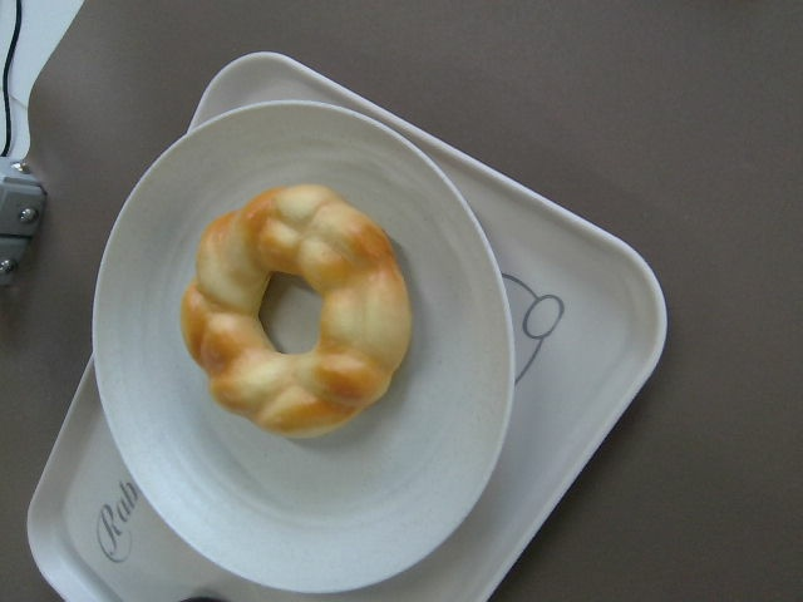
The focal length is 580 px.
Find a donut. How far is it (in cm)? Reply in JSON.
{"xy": [303, 231], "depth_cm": 23.2}
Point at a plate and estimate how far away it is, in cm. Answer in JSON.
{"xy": [333, 513], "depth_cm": 25.8}
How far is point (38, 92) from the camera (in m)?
0.322
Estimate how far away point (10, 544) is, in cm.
34.8
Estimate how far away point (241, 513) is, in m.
0.271
